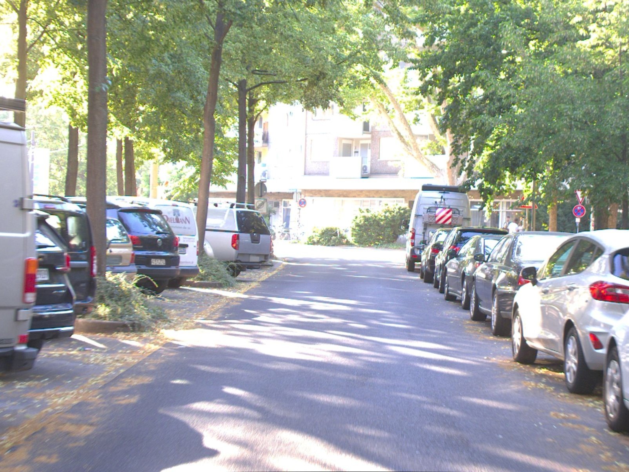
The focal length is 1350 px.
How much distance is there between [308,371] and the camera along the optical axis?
13.1m

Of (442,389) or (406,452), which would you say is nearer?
(406,452)

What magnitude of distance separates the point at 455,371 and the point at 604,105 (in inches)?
642

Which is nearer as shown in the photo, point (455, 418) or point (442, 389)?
point (455, 418)

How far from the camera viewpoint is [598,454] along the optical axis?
8.84 m

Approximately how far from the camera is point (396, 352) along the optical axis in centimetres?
1515

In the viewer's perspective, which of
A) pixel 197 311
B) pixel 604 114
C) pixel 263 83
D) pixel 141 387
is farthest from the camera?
pixel 263 83

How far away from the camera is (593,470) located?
8.26 m

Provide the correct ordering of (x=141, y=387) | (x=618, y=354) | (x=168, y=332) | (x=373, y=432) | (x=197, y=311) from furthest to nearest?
(x=197, y=311)
(x=168, y=332)
(x=141, y=387)
(x=618, y=354)
(x=373, y=432)

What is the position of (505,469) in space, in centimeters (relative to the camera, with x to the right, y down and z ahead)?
(116, 141, 818)

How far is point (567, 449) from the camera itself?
9009 mm

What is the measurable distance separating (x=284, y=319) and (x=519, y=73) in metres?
17.6

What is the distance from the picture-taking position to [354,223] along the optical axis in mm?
79337

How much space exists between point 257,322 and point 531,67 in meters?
13.3

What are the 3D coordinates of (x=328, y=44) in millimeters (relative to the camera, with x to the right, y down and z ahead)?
(431, -5654, 40040)

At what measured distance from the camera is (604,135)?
93.0ft

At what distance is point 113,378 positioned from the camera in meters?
12.3

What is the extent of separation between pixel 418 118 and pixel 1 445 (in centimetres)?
6267

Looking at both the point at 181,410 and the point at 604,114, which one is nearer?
the point at 181,410

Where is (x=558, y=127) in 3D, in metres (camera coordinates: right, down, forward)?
(5.18, -2.29, 28.54)

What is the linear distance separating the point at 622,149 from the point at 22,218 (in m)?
21.8

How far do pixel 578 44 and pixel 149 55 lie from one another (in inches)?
377

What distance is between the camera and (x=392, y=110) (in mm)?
73298
